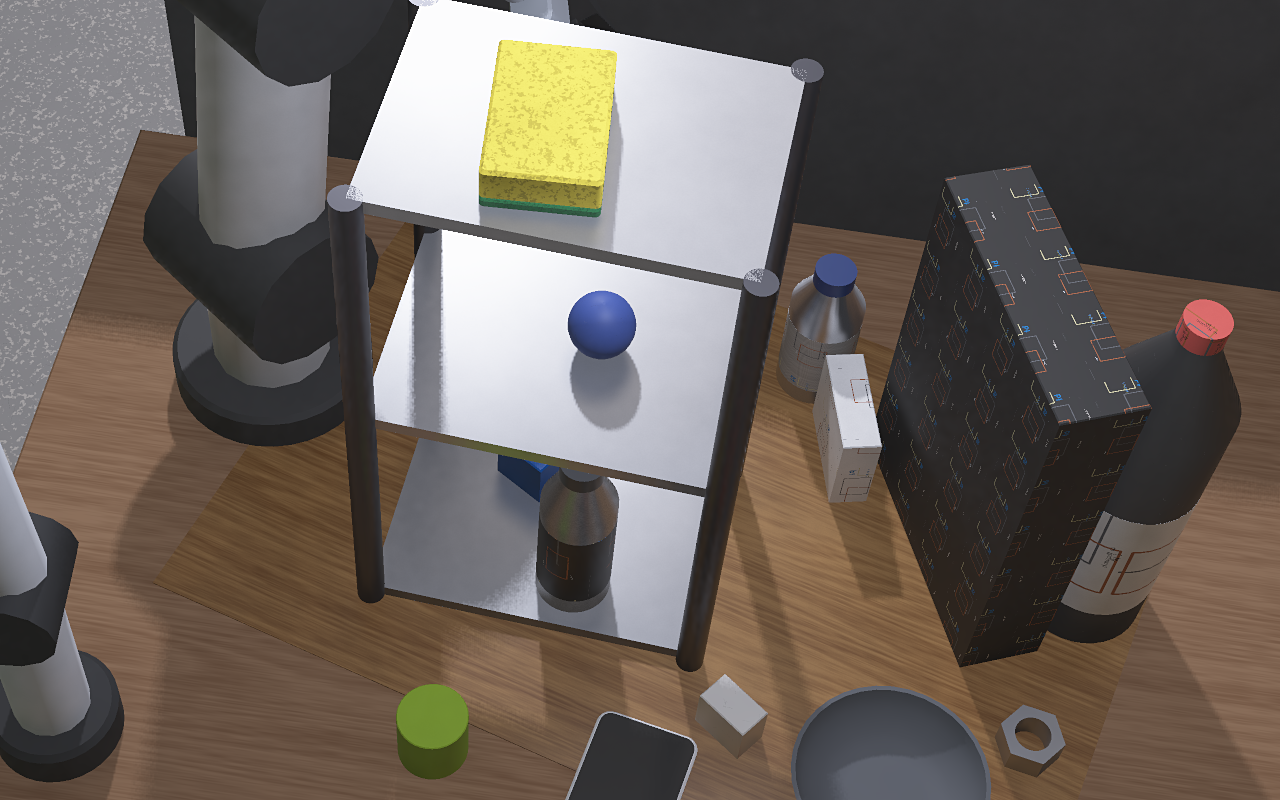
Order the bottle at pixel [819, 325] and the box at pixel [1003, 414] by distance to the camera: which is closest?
The box

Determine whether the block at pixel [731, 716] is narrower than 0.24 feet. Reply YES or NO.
YES

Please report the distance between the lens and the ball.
4.1 feet

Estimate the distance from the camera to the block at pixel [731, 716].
4.4 feet

